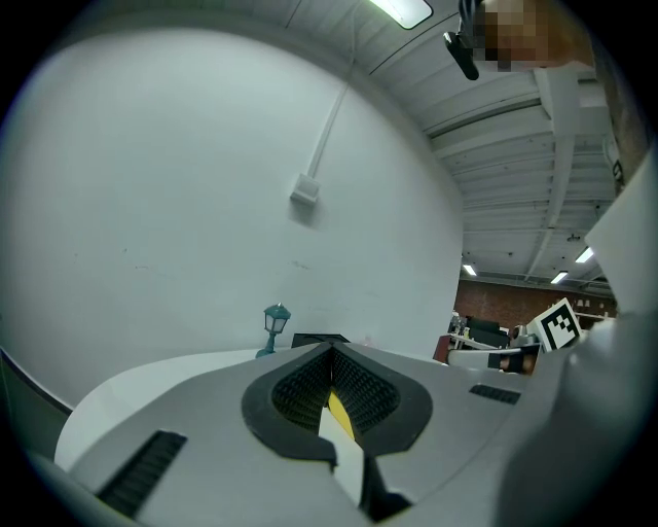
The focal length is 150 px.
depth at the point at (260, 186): 465 mm
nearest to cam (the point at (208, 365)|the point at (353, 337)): the point at (208, 365)
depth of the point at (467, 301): 4181 mm
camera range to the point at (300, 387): 67 mm
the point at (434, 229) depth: 1120 mm
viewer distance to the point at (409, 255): 923 mm
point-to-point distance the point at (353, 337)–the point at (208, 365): 605 mm
